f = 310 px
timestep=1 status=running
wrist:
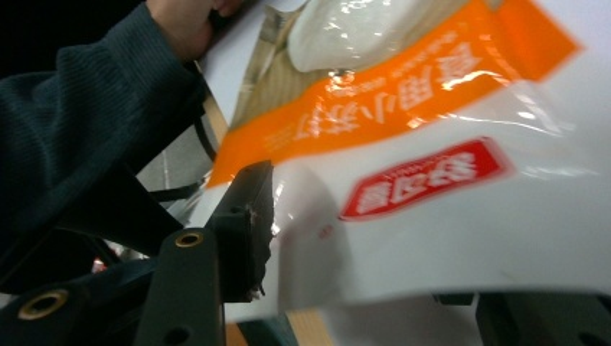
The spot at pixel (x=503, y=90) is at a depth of 9.8 centimetres.
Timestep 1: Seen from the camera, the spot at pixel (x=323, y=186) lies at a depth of 13.3 centimetres.
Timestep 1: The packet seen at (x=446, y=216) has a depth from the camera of 9.4 centimetres.
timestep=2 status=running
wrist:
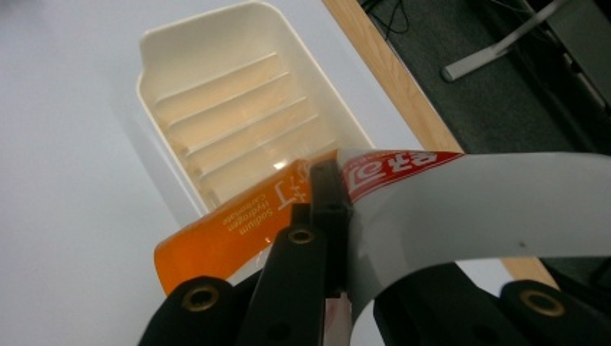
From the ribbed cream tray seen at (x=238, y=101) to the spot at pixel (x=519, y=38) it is 174.6 centimetres.
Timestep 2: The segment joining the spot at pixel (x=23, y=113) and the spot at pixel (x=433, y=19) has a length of 170.6 centimetres.
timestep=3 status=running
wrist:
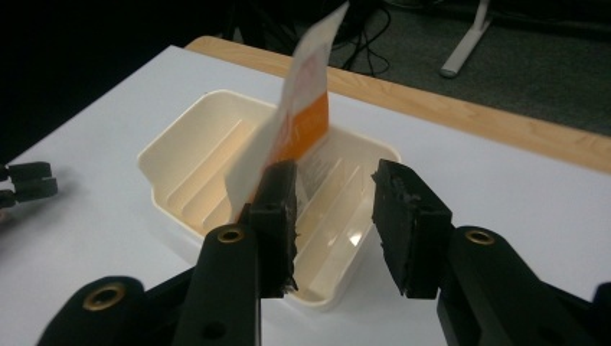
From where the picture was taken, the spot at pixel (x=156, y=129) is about 47.8 centimetres away.
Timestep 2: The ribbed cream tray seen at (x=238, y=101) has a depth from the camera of 29.5 centimetres.
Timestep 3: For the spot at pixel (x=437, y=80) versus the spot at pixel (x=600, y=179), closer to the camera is the spot at pixel (x=600, y=179).
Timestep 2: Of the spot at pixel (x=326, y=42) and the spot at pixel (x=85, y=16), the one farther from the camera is the spot at pixel (x=326, y=42).
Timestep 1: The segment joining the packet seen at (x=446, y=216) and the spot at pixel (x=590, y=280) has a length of 3.9 centimetres.
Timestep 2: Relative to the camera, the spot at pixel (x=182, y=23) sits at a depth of 25.5 centimetres.
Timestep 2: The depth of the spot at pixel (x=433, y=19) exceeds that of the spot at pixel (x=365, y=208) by 146.7 centimetres.
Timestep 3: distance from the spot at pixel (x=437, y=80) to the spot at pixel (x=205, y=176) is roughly 139.5 centimetres
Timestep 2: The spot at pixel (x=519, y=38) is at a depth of 151.2 centimetres.
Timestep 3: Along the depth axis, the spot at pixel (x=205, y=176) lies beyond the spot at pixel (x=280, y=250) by 25.9 centimetres.
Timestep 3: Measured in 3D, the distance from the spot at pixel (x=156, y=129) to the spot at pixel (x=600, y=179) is 56.1 centimetres.
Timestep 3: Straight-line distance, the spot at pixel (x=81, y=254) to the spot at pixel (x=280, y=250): 39.0 centimetres.
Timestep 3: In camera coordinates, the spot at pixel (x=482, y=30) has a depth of 155.7 centimetres.
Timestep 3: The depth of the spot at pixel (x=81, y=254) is 36.1 centimetres.
